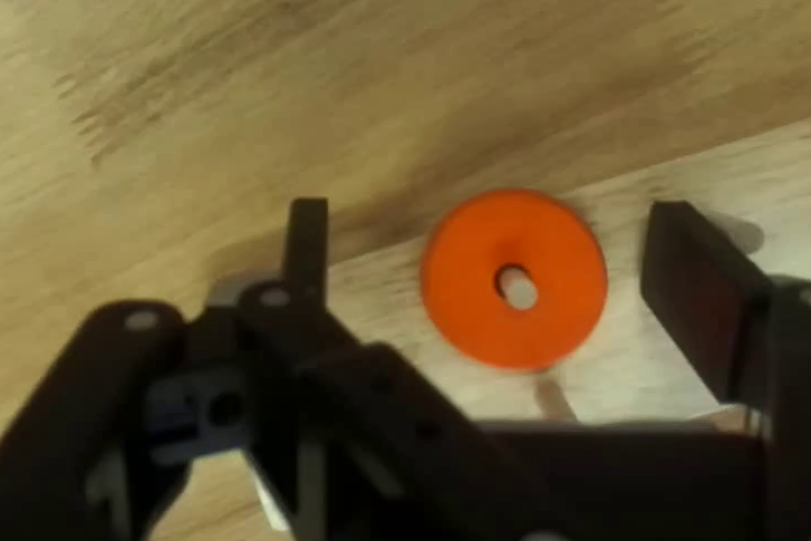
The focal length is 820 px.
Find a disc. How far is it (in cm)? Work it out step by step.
Position in the image: (563, 278)
Edges: (449, 214), (579, 344)
Apparent size = √((579 − 449)² + (344 − 214)²) = 184 px
Physical size ≈ 4.0 cm
Distance from the camera = focal length × physical size ÷ apparent size = 820 × 4.0 ÷ 184 = 17.8 cm
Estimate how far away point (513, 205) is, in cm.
18.1
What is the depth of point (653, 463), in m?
0.091
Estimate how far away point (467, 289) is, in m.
0.181
